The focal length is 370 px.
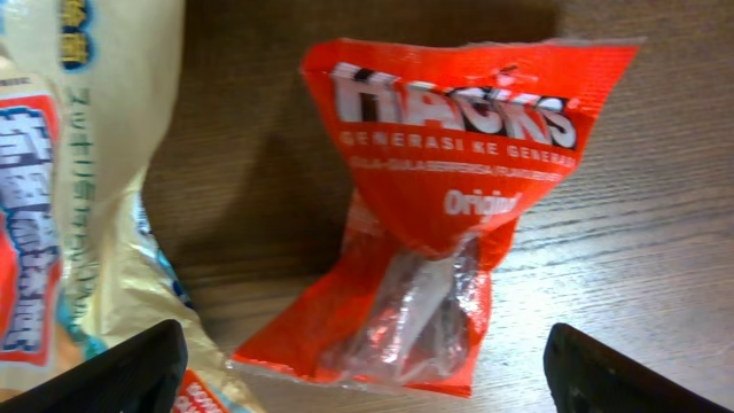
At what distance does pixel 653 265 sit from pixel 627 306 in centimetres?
2.5

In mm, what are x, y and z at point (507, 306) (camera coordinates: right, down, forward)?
(72, 51, 185)

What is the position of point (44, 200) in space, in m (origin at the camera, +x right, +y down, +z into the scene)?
(-0.107, -0.002, 0.123)

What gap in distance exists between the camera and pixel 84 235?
0.414 ft

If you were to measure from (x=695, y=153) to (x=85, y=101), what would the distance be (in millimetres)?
246

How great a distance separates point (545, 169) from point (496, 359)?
4.77 inches

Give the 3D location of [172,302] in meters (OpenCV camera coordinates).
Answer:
(-0.071, 0.036, 0.138)

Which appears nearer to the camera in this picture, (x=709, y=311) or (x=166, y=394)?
(x=166, y=394)

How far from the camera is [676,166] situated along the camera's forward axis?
0.561ft

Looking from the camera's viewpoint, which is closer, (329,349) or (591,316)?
(329,349)

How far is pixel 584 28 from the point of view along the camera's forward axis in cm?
14.9

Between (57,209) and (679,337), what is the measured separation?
11.61 inches

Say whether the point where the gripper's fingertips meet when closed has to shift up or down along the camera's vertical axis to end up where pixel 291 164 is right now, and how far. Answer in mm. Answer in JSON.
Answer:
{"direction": "up", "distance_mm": 52}

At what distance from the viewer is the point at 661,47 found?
0.154 metres

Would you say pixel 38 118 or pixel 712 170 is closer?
pixel 38 118

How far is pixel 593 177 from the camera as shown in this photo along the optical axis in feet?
0.552

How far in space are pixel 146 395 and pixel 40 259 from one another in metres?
0.083

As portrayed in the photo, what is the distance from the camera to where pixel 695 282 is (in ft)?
0.628

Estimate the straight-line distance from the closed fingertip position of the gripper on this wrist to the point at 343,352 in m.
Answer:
0.039

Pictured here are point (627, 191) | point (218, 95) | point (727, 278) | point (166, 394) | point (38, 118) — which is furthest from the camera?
point (727, 278)

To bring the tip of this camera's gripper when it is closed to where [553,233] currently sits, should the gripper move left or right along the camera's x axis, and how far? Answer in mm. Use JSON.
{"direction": "right", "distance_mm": 90}

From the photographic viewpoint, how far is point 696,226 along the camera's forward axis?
181mm

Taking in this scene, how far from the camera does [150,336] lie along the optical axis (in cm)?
8.2

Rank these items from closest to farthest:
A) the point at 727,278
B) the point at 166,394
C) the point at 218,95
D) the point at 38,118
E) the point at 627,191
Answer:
1. the point at 166,394
2. the point at 38,118
3. the point at 218,95
4. the point at 627,191
5. the point at 727,278

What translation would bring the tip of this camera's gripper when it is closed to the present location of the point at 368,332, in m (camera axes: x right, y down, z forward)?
(0.002, 0.009, 0.035)

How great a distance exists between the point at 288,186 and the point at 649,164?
16.4 cm

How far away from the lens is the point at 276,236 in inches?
6.38
